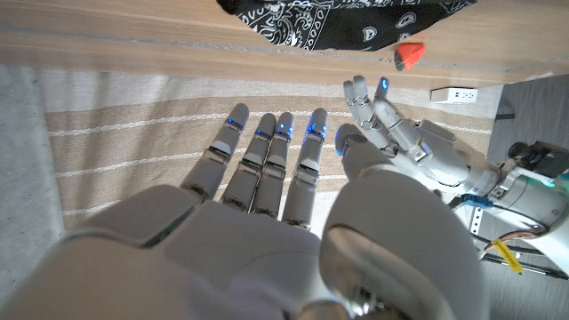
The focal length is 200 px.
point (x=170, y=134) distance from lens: 63.4cm
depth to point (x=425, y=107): 82.3cm
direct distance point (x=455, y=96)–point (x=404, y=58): 59.7cm
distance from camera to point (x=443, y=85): 72.7cm
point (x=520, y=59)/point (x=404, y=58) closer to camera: point (x=404, y=58)
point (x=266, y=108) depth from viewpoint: 67.8cm
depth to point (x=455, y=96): 76.9cm
